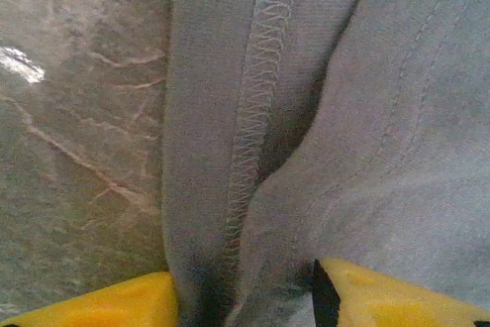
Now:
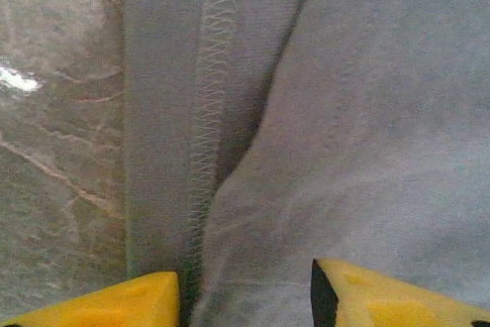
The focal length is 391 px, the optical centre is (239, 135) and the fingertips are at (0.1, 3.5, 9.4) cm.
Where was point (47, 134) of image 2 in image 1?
[79, 121]
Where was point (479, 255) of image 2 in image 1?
out of view
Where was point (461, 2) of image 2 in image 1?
out of view
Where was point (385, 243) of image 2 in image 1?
[425, 249]
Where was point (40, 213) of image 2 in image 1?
[67, 205]
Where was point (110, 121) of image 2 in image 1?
[148, 109]
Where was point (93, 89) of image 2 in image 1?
[132, 74]
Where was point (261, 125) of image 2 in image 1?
[313, 119]
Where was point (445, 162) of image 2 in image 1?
out of view
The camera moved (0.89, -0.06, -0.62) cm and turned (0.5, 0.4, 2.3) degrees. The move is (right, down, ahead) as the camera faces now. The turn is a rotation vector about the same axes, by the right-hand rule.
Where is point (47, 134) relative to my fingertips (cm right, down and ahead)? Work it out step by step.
Same point in image 1: (79, 121)
Lens distortion: small
Without the rotation = (79, 121) rotated by (-0.5, -0.4, -2.3) degrees = (75, 131)
Parallax in x = 75 - 47 = 28 px
Pixels from centre = 75 - 239 = -164 px
Depth = (focal length * move right - pixels from centre * move ahead) / parallax = (391 * 0.89 - (-164) * (-0.62)) / 28 = (347.99 - 101.68) / 28 = 246.31 / 28 = 8.8 cm
Right of the camera = (x - centre x) * depth / focal length = (47 - 239) * 8.8 / 391 = -4.3 cm
Down from the camera = (y - centre y) * depth / focal length = (134 - 135) * 8.8 / 391 = 0.0 cm
From the fingertips = (right, down, depth) - fingertips = (-4.3, 0.0, 8.8) - (0.1, 3.5, 9.4) = (-4.4, -3.5, -0.6) cm
Is that point where the fingertips would close? no
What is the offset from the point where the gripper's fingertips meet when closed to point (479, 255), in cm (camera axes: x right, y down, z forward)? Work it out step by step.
Same point in image 1: out of view, so can't triangulate
Depth ~ 12.2 cm
Right of the camera = (x - centre x) * depth / focal length = (479 - 239) * 12.2 / 391 = 7.5 cm
Down from the camera = (y - centre y) * depth / focal length = (255 - 135) * 12.2 / 391 = 3.7 cm
From the fingertips = (right, down, depth) - fingertips = (7.5, 3.7, 12.2) - (0.1, 3.5, 9.4) = (7.4, 0.2, 2.8) cm
Is that point where the fingertips would close? no
